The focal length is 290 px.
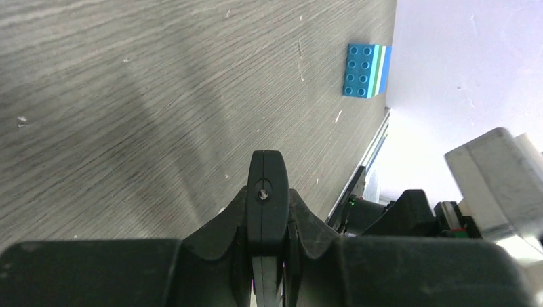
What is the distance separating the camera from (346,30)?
0.34m

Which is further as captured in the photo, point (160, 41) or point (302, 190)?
point (302, 190)

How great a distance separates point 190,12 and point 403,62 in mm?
558

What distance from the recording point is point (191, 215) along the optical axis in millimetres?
183

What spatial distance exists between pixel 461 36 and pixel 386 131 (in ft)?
0.80

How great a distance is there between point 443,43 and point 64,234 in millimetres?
635

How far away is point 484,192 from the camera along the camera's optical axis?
0.10 m

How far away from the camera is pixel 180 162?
166 mm

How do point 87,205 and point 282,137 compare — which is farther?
point 282,137

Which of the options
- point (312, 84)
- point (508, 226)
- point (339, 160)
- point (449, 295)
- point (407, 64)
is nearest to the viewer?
point (449, 295)

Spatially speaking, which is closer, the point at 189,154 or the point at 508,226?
the point at 508,226

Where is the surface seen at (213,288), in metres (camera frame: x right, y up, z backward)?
(-0.010, -0.024, -0.051)

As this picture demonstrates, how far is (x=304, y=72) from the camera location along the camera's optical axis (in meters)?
0.27

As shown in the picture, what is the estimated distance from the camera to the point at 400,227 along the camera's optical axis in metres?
0.16

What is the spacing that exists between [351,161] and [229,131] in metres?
0.34

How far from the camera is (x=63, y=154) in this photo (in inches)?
4.44

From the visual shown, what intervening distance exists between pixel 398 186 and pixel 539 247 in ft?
2.42

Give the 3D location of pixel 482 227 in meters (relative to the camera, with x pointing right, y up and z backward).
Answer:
(0.072, -0.025, -0.098)

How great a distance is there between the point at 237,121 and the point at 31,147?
11.9cm

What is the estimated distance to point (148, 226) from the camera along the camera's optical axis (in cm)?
15.6

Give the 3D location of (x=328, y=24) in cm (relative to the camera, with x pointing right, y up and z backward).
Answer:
(5.7, 13.1, -29.5)

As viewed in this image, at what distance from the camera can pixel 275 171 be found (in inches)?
3.90

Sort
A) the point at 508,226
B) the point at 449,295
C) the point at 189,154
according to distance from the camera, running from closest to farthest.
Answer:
1. the point at 449,295
2. the point at 508,226
3. the point at 189,154
